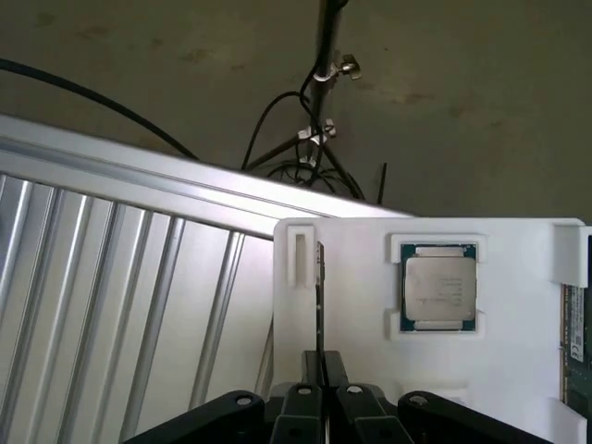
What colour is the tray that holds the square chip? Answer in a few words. White.
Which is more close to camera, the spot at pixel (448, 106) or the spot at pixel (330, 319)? the spot at pixel (330, 319)
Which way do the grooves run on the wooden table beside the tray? The grooved table isn't wooden; it's silver metal, and its grooves run up and down the view at a slant.
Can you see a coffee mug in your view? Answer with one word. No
